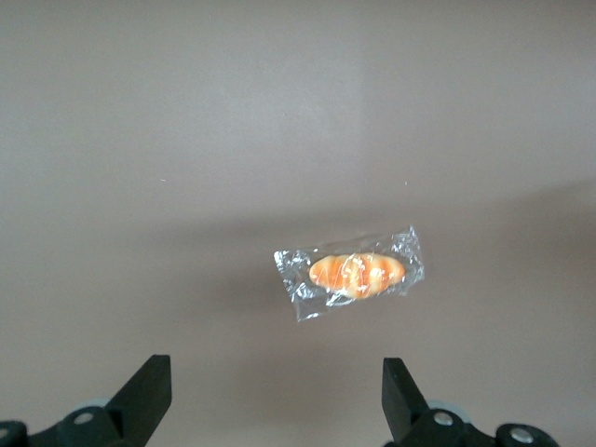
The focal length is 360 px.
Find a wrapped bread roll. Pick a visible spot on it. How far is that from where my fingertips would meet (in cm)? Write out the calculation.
Where the fingertips would meet: pixel (273, 344), depth ≈ 16.3 cm
Wrapped bread roll: pixel (355, 274), depth ≈ 50.2 cm
Forward = object depth − fingertip depth = 50.2 − 16.3 = 33.9 cm
Right of the fingertips ≈ 8.8 cm
Down from the fingertips ≈ 1.1 cm
Total distance = √(forward² + right² + down²) = √(33.9² + 8.8² + 1.1²) = 35.0 cm
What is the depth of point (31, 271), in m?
0.503
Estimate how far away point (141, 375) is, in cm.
12.8
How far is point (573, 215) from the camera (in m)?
0.540
